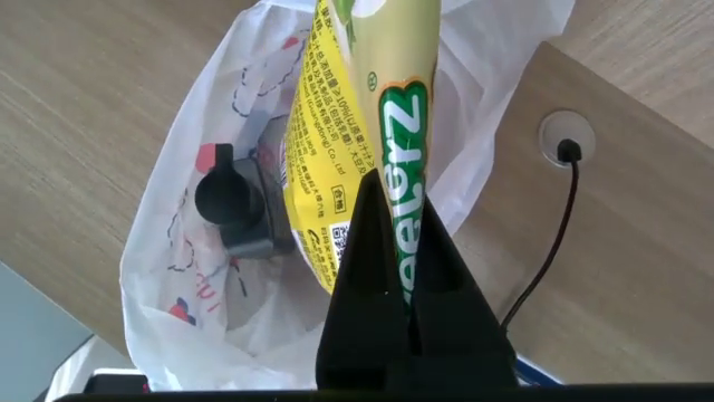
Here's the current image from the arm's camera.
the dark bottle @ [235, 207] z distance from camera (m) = 0.202
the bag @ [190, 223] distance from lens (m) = 0.295
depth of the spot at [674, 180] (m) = 0.349
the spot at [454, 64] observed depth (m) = 0.283
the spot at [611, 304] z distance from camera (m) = 0.331
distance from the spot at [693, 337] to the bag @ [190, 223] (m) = 0.451
